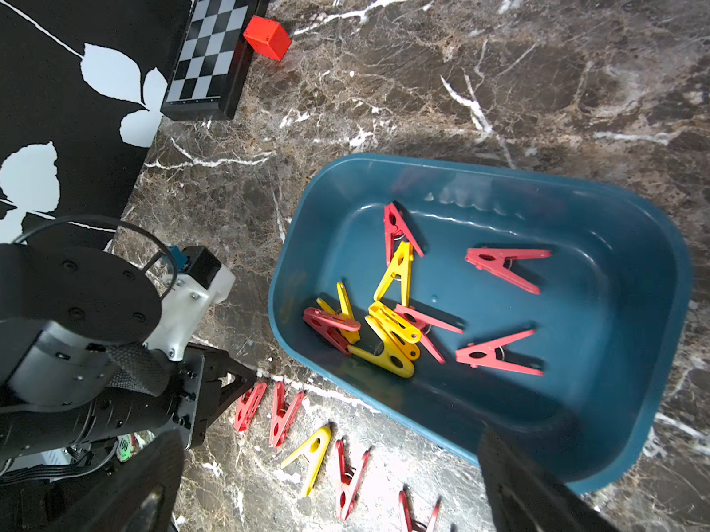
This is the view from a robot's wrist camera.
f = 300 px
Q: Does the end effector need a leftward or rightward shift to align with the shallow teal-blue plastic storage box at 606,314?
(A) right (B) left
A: (A) right
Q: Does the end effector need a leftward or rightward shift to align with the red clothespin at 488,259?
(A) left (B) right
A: (B) right
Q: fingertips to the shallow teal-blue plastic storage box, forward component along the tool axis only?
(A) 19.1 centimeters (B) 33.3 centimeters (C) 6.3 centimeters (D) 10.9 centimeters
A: (D) 10.9 centimeters
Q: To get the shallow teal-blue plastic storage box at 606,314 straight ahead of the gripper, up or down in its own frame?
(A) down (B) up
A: (A) down
